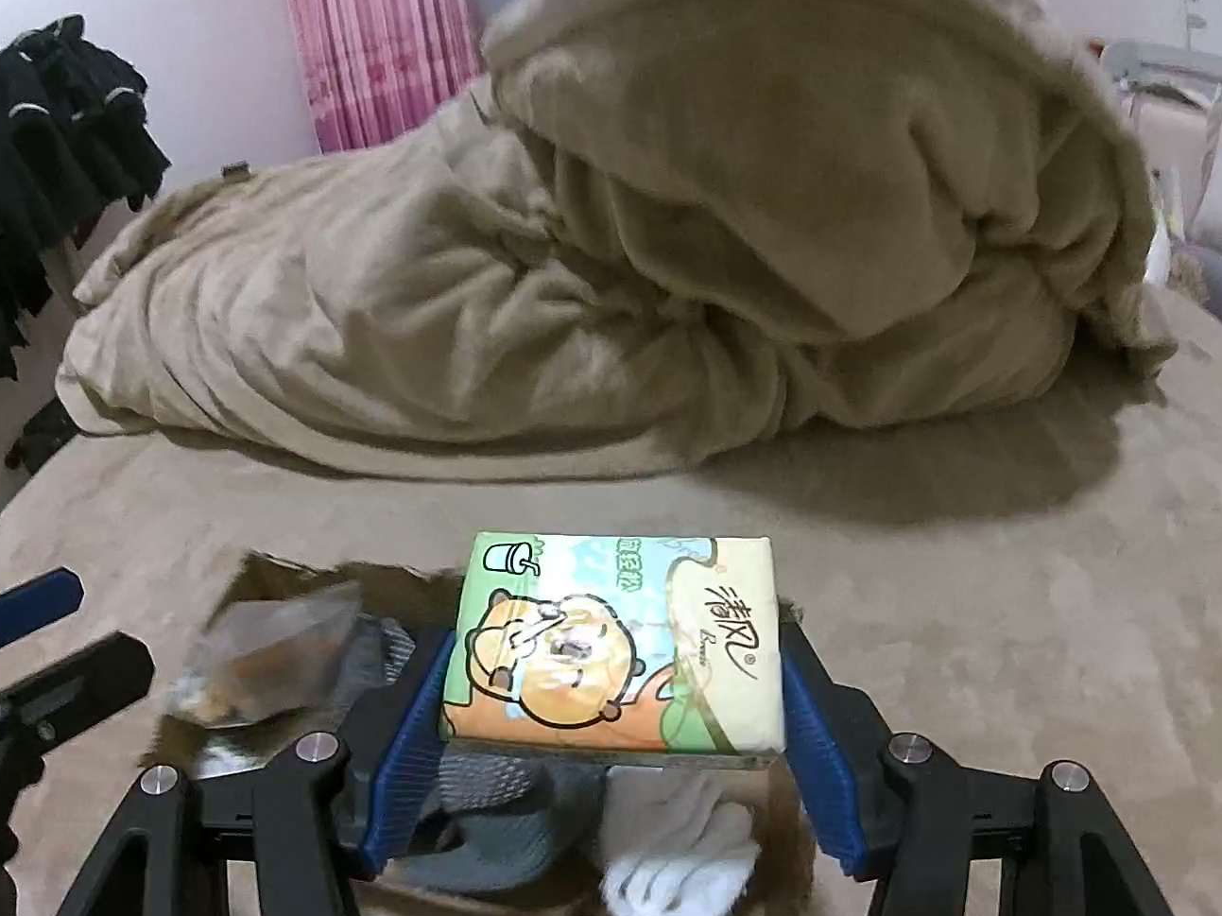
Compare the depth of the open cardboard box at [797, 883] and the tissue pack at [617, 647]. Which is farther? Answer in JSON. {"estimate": "open cardboard box"}
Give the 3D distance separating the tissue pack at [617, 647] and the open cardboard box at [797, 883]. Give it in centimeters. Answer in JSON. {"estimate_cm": 10.1}
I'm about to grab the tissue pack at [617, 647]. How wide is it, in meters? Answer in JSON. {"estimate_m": 0.060}
